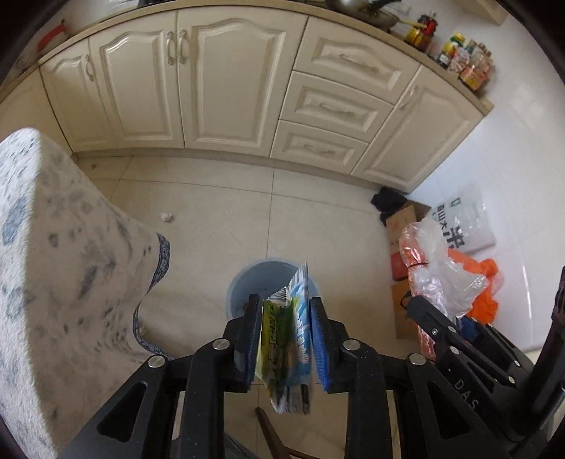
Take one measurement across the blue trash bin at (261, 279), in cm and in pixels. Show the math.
Actual size ≈ 19.4 cm
Edge pixels: (225, 304), (287, 261)
Size in the image = √((287 − 225)² + (304 − 261)²) = 75 px
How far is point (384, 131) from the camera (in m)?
0.740
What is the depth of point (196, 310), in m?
0.702
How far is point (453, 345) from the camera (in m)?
0.093
